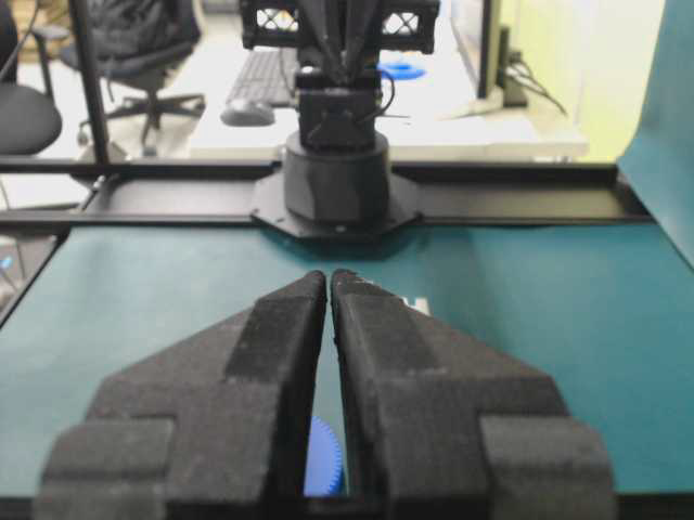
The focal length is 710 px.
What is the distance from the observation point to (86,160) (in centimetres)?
94.3

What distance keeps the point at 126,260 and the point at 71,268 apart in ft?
0.18

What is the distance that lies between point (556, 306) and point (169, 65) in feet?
8.83

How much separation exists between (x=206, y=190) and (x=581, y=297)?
47.5 centimetres

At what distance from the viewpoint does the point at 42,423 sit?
1.747ft

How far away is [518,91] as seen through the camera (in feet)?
4.21

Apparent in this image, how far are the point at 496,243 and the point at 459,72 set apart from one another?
0.71 m

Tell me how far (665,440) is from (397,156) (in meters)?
0.64

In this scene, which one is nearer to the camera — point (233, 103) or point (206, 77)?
point (233, 103)

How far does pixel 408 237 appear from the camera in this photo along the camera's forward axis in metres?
0.80

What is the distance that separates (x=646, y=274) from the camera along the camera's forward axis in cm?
73.3

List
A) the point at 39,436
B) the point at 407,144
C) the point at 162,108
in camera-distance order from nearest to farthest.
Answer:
1. the point at 39,436
2. the point at 407,144
3. the point at 162,108

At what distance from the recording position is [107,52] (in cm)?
284.3

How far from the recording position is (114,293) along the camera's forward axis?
0.69 meters

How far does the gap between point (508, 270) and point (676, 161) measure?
0.24m

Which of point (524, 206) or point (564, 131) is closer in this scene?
point (524, 206)

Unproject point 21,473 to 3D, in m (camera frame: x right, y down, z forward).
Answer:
(-0.223, 0.142, 0.489)

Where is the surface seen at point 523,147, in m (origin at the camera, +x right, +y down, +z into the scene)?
(0.277, -0.189, 1.082)

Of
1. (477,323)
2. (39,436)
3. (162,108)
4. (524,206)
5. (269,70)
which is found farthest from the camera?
(162,108)

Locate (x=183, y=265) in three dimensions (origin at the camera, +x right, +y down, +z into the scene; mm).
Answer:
(-165, -5, 734)

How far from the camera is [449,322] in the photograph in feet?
2.14

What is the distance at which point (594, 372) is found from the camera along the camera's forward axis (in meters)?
0.59

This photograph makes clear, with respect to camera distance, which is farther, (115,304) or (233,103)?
(233,103)
